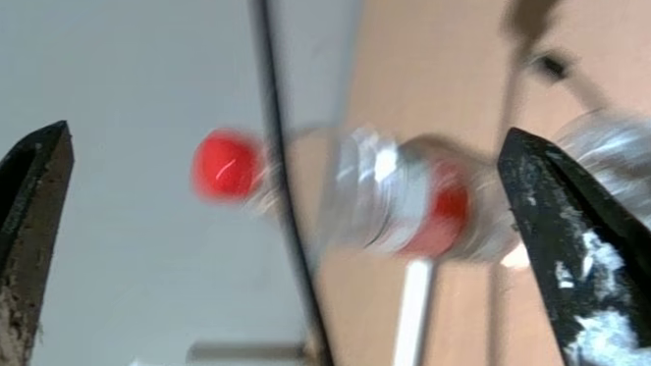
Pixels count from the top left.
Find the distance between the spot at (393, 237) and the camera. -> Roughly 34.0cm.
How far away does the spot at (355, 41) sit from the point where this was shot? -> Roughly 56.4cm.
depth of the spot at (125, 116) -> Roughly 45.2cm.
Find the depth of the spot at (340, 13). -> Roughly 55.3cm.
